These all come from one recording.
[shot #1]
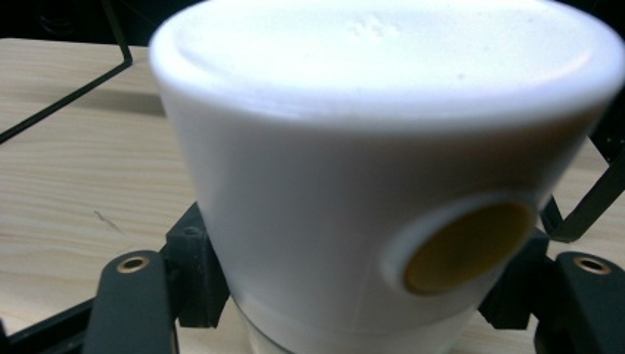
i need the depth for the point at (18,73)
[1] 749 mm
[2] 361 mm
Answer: 2
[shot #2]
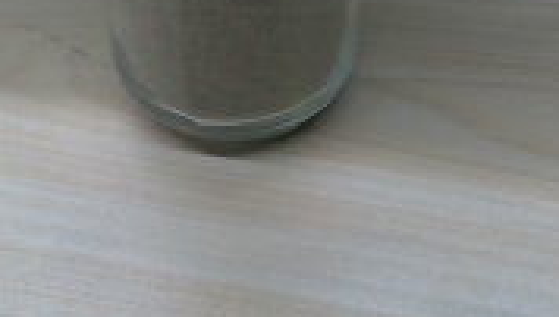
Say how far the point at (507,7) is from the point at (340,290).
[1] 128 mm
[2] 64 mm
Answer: 1
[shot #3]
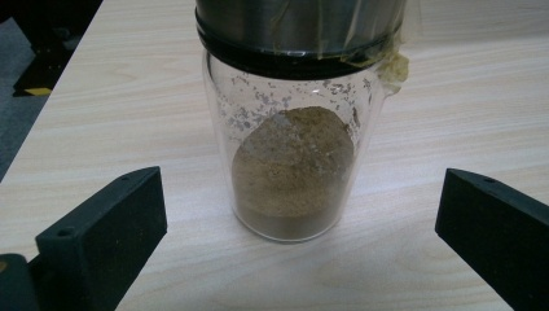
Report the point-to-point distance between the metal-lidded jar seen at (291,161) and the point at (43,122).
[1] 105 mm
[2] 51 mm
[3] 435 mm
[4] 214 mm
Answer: 4
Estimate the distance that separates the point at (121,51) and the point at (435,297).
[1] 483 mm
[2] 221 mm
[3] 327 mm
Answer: 3
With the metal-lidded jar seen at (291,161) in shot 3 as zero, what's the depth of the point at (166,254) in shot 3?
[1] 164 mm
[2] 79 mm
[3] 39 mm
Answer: 3
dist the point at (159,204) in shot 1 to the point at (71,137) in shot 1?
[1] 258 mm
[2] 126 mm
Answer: 2
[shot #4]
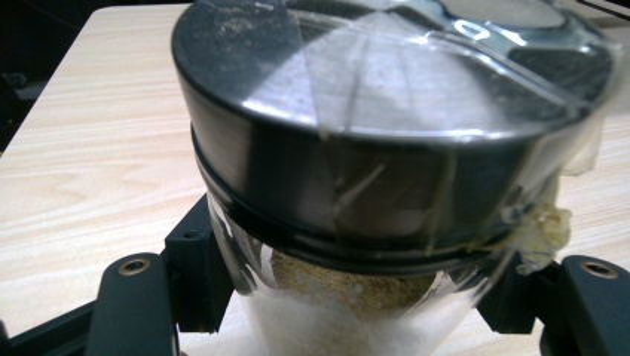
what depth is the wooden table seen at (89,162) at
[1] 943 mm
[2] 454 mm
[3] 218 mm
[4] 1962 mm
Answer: 3
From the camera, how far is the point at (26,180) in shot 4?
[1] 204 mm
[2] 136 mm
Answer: 1
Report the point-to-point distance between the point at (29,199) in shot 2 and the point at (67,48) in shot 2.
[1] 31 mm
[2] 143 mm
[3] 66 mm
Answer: 3
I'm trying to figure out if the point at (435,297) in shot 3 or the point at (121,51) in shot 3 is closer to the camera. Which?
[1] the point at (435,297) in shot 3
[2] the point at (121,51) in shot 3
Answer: 1
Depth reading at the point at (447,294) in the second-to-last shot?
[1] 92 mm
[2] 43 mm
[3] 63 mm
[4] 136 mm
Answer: 4
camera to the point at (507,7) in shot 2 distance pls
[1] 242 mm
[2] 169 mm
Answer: 1
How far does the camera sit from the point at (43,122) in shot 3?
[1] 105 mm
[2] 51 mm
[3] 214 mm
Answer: 3
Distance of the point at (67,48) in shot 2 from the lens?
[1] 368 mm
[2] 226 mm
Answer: 2
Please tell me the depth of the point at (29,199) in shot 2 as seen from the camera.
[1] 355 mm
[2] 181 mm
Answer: 2
